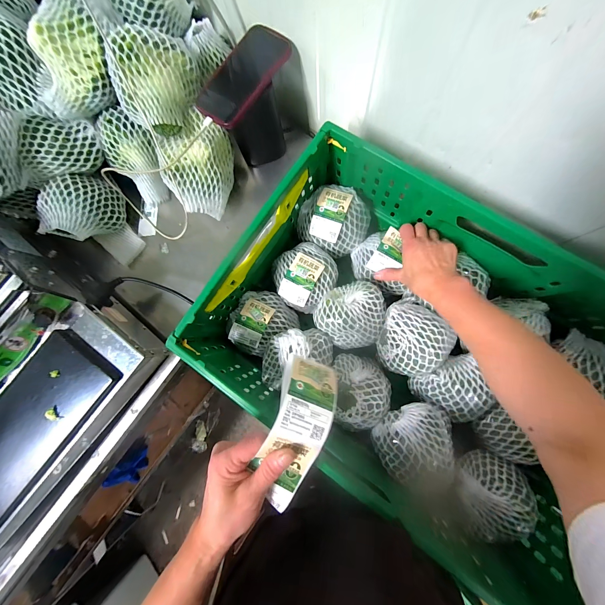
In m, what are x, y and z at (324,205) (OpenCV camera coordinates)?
(0.038, -0.171, 0.456)

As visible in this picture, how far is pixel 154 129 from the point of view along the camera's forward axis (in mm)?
438

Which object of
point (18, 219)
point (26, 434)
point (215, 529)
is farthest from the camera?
point (18, 219)

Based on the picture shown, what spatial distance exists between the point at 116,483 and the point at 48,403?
0.606m

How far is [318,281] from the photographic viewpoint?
45.9 centimetres

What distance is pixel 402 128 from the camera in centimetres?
41.9

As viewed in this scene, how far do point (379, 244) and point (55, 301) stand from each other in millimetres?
530

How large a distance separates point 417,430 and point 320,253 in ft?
1.075

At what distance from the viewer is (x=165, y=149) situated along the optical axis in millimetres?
455

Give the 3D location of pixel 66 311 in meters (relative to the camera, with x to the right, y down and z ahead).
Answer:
(-0.379, 0.015, 0.416)

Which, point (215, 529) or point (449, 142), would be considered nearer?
point (215, 529)

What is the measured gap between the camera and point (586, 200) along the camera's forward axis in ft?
1.134

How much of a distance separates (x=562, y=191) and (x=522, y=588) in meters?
0.531

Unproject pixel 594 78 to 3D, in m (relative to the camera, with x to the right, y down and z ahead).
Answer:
(0.272, -0.209, 0.241)

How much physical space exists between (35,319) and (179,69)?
1.483 feet

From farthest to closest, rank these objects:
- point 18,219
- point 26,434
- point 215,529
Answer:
point 18,219 > point 26,434 > point 215,529

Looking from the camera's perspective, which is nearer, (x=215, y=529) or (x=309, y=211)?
(x=215, y=529)

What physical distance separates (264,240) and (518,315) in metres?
0.418

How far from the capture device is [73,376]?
15.38 inches

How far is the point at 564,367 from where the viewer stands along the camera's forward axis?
254 mm

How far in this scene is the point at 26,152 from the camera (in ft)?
1.393

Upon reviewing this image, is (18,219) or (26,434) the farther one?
(18,219)

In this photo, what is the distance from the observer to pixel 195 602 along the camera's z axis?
0.781ft
